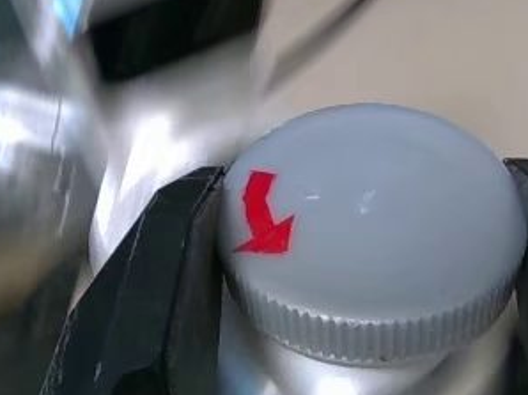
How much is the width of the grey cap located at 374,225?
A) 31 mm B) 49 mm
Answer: B
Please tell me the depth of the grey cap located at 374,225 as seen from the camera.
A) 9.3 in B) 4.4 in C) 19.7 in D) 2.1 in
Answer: B
